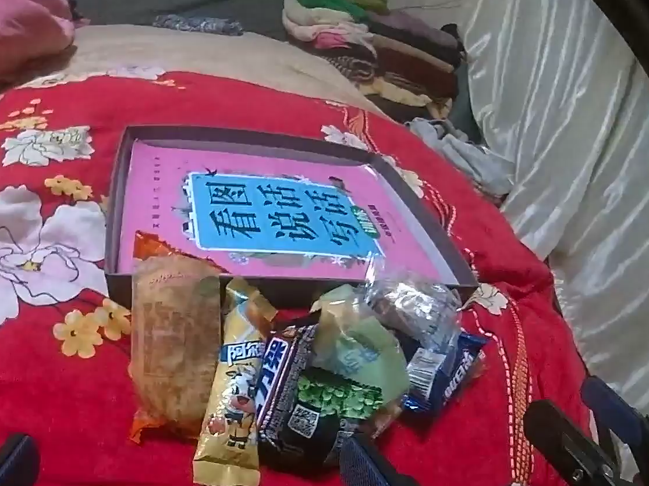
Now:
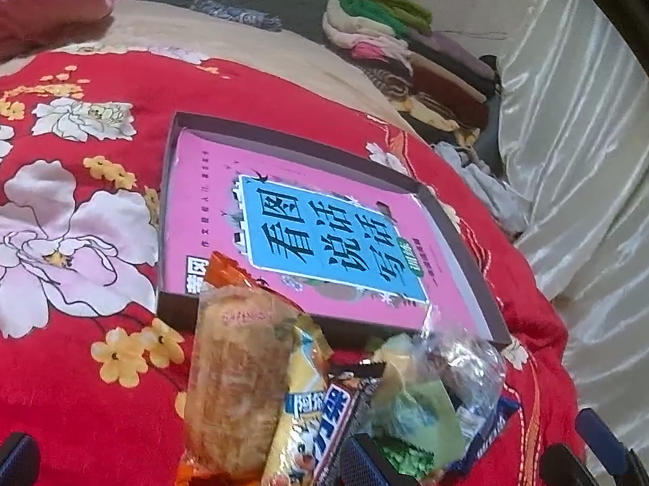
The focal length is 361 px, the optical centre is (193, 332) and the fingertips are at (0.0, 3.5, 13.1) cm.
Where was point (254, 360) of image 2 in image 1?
[180, 315]
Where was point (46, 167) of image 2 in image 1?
[14, 191]
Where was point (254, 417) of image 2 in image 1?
[190, 368]
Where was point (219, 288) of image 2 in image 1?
[146, 260]
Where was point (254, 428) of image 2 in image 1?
[193, 378]
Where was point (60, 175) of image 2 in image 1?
[27, 197]
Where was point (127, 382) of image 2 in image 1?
[84, 354]
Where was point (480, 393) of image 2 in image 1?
[432, 329]
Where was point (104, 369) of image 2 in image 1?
[65, 345]
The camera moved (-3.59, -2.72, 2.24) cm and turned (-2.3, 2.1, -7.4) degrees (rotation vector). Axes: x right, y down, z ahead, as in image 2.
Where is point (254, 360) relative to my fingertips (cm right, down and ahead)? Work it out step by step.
Match in image 1: (180, 315)
Lens distortion: small
Corrected for the turn = (180, 315) rotated by (2.3, -2.1, 7.4) degrees = (170, 298)
Parallax in x = 170 − 254 = -84 px
Pixels from centre = 170 − 193 = -23 px
Depth = (focal length × move right − pixels from centre × move ahead) / parallax = (361 × (-3.59) − (-23) × 2.24) / (-84) = (-1295.99 − (-51.52)) / (-84) = -1244.47 / (-84) = 14.8 cm
Right of the camera = (x − centre x) × depth / focal length = (254 − 193) × 14.8 / 361 = 2.5 cm
Down from the camera = (y − centre y) × depth / focal length = (360 − 332) × 14.8 / 361 = 1.1 cm
From the fingertips = (right, down, depth) − fingertips = (2.5, 1.1, 14.8) − (0.0, 3.5, 13.1) = (2.5, -2.4, 1.7) cm
Between the fingers? no
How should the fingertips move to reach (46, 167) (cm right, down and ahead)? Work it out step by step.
Match in image 1: (14, 191)
Lens distortion: too large to triangulate
Depth by eye ≈ 22.7 cm
Right of the camera ≈ -10.7 cm
Down from the camera ≈ -12.1 cm
From the fingertips = (right, down, depth) − fingertips = (-10.7, -12.1, 22.7) − (0.0, 3.5, 13.1) = (-10.7, -15.6, 9.6) cm
Between the fingers? no
